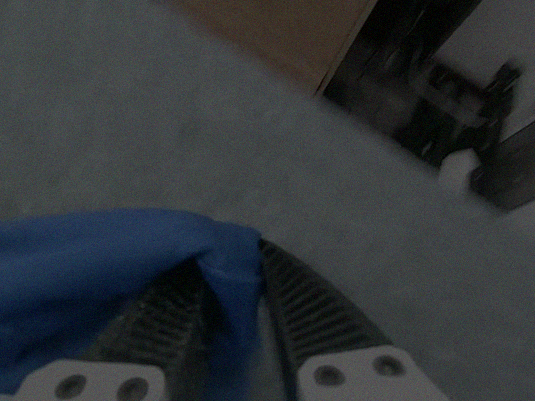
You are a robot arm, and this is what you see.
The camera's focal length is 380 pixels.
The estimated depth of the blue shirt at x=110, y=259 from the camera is 10.9 cm.
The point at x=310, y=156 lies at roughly 25.3 cm from the camera.
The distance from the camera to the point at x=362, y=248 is 23.1 cm.
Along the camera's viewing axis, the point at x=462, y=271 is 24.4 cm out.
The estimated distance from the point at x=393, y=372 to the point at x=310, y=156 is 18.5 cm.
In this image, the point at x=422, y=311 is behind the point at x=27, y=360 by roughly 11.3 cm.
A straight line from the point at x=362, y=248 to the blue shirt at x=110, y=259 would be 16.2 cm long.
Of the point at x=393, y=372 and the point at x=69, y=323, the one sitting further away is the point at x=69, y=323.
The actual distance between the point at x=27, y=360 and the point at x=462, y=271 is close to 23.7 cm.
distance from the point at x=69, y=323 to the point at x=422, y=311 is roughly 18.9 cm
